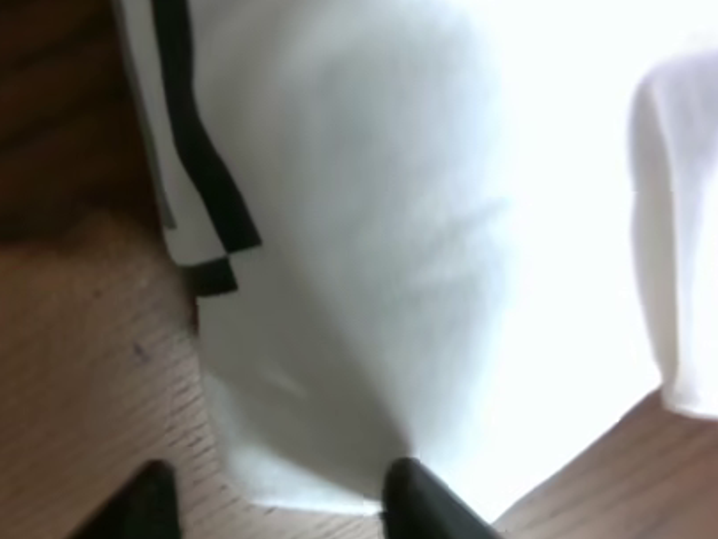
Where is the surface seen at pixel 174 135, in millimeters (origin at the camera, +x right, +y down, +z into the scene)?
(-38, -28, 115)

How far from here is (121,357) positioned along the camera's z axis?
0.14 m

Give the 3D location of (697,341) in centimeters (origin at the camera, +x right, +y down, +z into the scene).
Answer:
(9.7, 2.1, 17.9)

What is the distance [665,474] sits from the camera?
0.658 feet

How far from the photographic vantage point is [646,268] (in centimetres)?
17.0

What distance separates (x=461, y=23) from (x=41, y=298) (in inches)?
4.43

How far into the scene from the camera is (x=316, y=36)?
107mm

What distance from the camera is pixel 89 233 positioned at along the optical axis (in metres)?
0.13

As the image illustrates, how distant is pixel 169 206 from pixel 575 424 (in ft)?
0.43

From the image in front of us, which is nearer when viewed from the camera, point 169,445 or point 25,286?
point 25,286

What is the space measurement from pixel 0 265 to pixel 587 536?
196mm

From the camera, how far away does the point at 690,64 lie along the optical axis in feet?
0.52

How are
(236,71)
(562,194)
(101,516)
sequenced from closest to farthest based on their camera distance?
1. (101,516)
2. (236,71)
3. (562,194)

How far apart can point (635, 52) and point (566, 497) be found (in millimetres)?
132

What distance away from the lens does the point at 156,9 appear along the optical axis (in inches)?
4.42

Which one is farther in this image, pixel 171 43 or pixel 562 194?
pixel 562 194

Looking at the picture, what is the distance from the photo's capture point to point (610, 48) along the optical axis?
0.492 feet

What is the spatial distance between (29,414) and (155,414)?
0.03 meters

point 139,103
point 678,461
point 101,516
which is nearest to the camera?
point 101,516

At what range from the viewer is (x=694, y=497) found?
206 mm

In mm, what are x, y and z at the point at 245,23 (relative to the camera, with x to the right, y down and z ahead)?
(-21, -46, 106)

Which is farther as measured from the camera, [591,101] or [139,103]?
[591,101]
